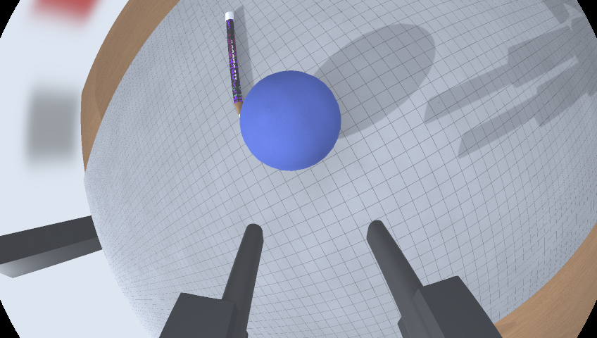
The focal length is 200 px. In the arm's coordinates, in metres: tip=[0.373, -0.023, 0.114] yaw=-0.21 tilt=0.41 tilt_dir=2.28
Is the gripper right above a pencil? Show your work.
Pencil: at (234, 62)
Where the gripper would land: (332, 208)
Error right in the picture ≈ -0.086 m
Error up in the picture ≈ 0.128 m
Picture right, in the arm's axes = (cos(yaw), sin(yaw)) = (cos(-0.21), sin(-0.21)) = (0.978, -0.208)
Picture up, in the arm's axes = (-sin(yaw), cos(yaw)) = (0.208, 0.978)
Move = error right × picture right + error up × picture up = -0.086 × (0.978, -0.208) + 0.128 × (0.208, 0.978) = (-0.057, 0.143) m
New position = tip + move = (0.373, -0.023) + (-0.057, 0.143) = (0.316, 0.120) m
Distance to move = √((-0.057)² + 0.143²) = 0.154 m
Lined up (within 0.02 m)? 0.154 ≥ 0.02, so no
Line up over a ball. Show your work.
Ball: at (290, 120)
Where the gripper would land: (332, 208)
Error right in the picture ≈ -0.011 m
Error up in the picture ≈ 0.057 m
Picture right, in the arm's axes = (cos(yaw), sin(yaw)) = (cos(-0.21), sin(-0.21)) = (0.978, -0.208)
Picture up, in the arm's axes = (-sin(yaw), cos(yaw)) = (0.208, 0.978)
Move = error right × picture right + error up × picture up = -0.011 × (0.978, -0.208) + 0.057 × (0.208, 0.978) = (0.001, 0.058) m
New position = tip + move = (0.373, -0.023) + (0.001, 0.058) = (0.374, 0.035) m
Distance to move = √(0.001² + 0.058²) = 0.058 m
Lined up already (within 0.02 m)? 0.058 ≥ 0.02, so no
